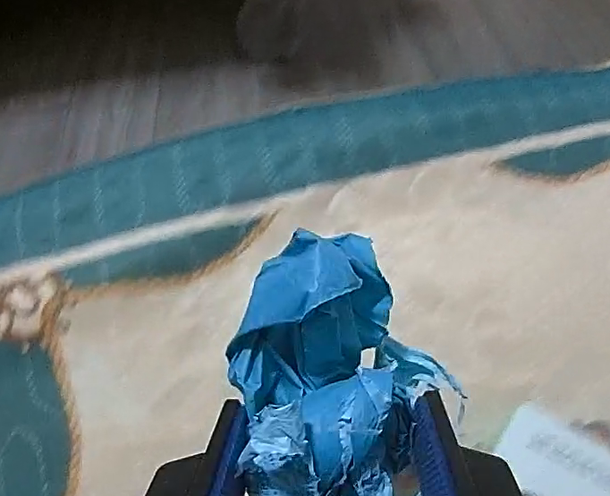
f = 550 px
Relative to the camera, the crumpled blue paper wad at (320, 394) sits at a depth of 11.0 centimeters.
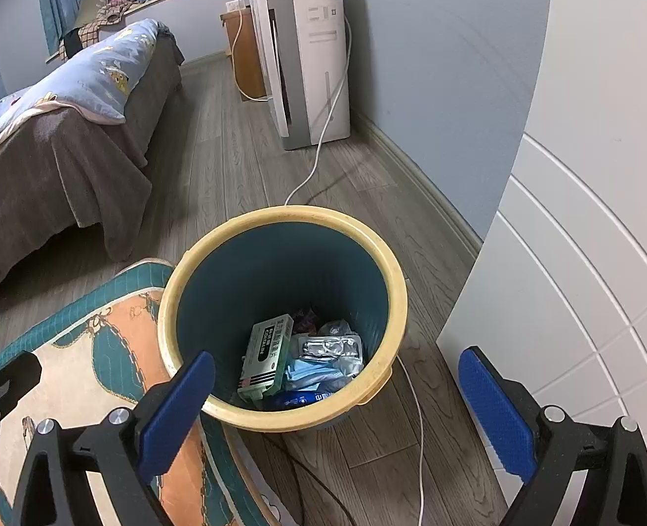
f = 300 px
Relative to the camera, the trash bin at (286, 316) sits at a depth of 45.6 centimeters.
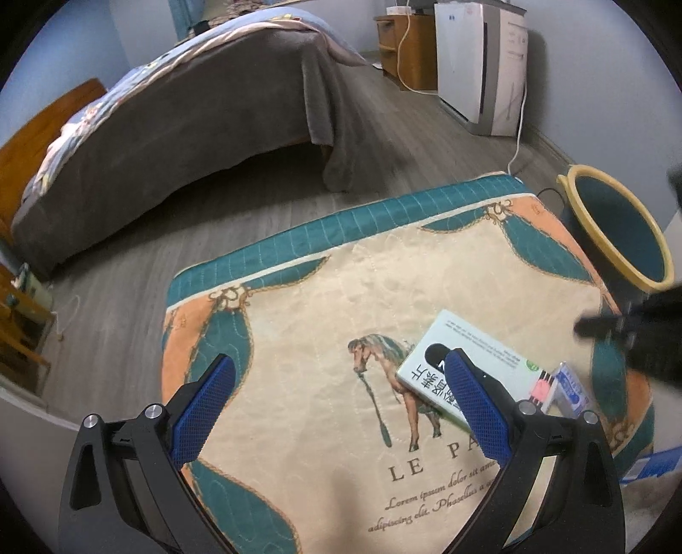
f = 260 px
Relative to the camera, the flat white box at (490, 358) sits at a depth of 17.8 centimeters.
